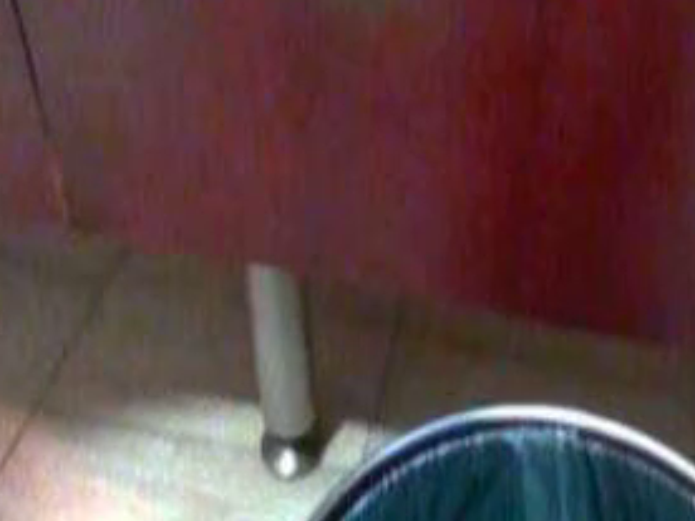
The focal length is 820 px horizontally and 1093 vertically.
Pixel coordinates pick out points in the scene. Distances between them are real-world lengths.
<question>Please give distance of the spot at pixel column 522, row 127 from the spot at pixel column 580, row 222.</question>
<answer>distance from the spot at pixel column 522, row 127 to the spot at pixel column 580, row 222 is roughly 2.4 in</answer>
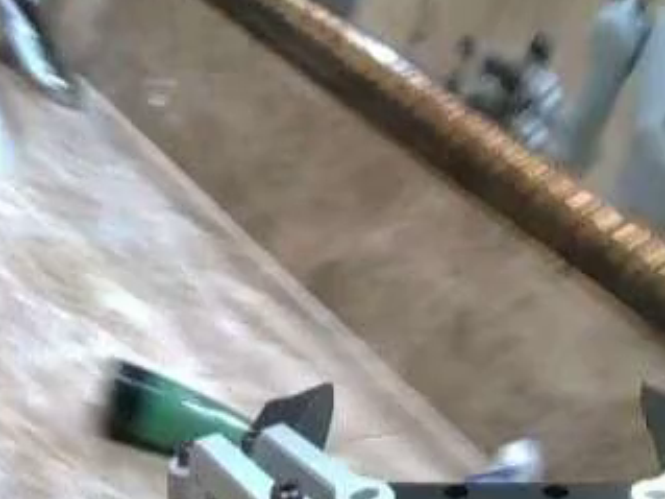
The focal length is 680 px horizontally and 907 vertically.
<question>Please give distance of the spot at pixel column 144, row 412 from the spot at pixel column 263, row 253.</question>
<answer>distance from the spot at pixel column 144, row 412 to the spot at pixel column 263, row 253 is roughly 11.1 in</answer>
